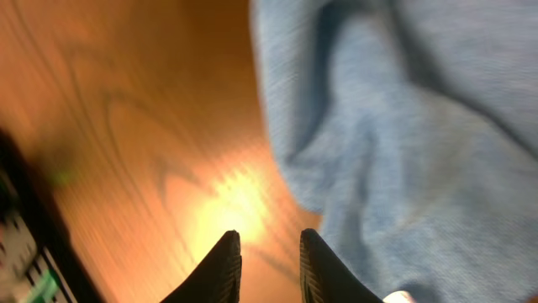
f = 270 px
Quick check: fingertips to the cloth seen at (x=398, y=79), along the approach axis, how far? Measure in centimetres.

12.1 centimetres

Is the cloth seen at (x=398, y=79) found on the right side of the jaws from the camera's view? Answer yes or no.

yes

